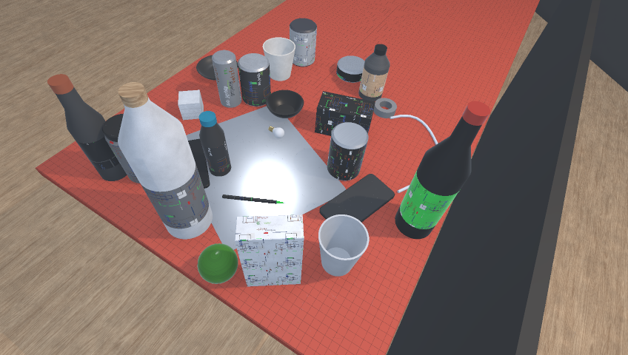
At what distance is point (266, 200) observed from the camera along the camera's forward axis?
0.695 metres

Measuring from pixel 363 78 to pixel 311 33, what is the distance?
0.621ft

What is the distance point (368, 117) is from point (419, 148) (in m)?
0.159

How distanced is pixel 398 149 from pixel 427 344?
447 mm

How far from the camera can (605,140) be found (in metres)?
2.067

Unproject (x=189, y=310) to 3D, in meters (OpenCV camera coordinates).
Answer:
(-0.486, 0.517, 1.334)

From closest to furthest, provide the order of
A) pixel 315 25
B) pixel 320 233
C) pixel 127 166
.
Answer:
pixel 320 233, pixel 127 166, pixel 315 25

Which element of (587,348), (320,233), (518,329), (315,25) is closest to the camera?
(518,329)

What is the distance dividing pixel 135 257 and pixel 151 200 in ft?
3.517

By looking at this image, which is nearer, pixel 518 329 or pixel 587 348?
pixel 518 329

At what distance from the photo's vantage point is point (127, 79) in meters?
2.151

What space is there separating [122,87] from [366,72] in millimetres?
589

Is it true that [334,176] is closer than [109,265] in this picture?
Yes

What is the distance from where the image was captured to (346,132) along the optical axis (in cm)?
68.3

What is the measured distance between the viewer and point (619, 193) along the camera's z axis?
1820mm

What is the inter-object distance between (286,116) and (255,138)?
0.093 meters

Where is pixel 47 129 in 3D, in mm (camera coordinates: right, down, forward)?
(-1443, -259, 1858)

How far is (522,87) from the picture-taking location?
1.379 meters

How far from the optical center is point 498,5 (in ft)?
4.262

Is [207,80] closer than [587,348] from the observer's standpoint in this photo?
Yes

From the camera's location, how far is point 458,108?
3.016 feet

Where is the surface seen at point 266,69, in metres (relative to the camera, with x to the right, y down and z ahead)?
(-0.111, -0.254, 0.809)

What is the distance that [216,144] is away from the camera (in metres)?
0.659
